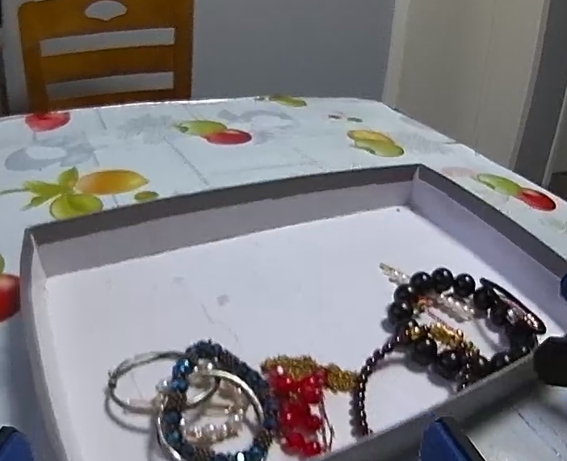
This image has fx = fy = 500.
Q: How far away from the viewer does the point at (250, 300) sit? In cm, please. Tell me briefly.
A: It's roughly 27.1 centimetres from the lens.
Q: How much farther off is the point at (273, 59) than the point at (254, 217)? In cm, please. Tell me briefly.
A: Depth difference is 119.0 centimetres.
Q: Between the point at (40, 158) and the point at (456, 94), how much farther out is the latter? In cm, please. Tell me briefly.
A: Around 161.7 centimetres, I think.
Q: What's the distance to the point at (45, 25) from the camera position? In cm, please. Tell me briefly.
A: Roughly 96.8 centimetres.
Q: How distant is the point at (254, 217) from the point at (273, 59)? In cm, please. Tell me briefly.
A: Straight line: 130.5 centimetres.
Q: I want to know how far the point at (94, 338) is from the camera. In cm, please. Tell me briefly.
A: Its depth is about 23.1 centimetres.
Q: Length of the straight line joining the point at (456, 94) and the point at (40, 158)? In cm, please. Tell me briefly.
A: approx 197.0 centimetres
